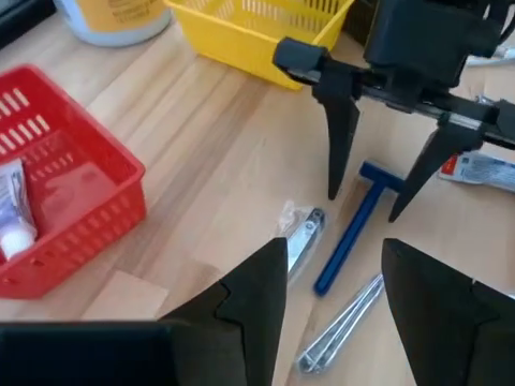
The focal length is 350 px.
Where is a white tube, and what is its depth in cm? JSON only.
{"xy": [472, 167], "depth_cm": 28.4}
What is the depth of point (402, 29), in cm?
16.8
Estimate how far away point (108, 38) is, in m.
0.351
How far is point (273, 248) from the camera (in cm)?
9.8
